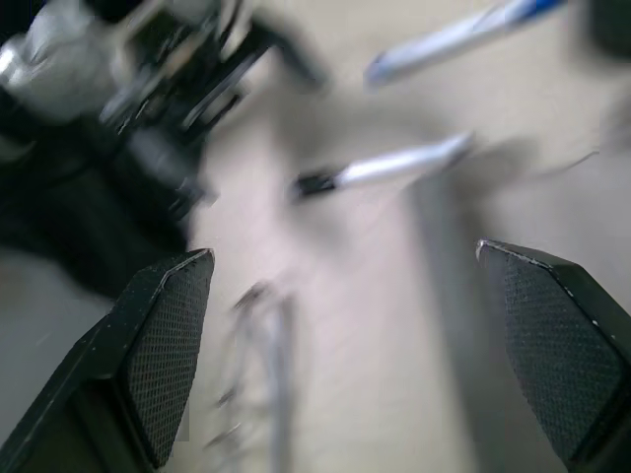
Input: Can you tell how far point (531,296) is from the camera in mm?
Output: about 78 mm
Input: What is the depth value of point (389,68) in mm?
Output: about 270 mm
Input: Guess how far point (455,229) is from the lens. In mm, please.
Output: about 187 mm
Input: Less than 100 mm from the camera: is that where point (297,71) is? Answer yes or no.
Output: no
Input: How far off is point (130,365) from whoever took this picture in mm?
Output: about 59 mm
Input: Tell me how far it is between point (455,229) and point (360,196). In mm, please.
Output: about 62 mm
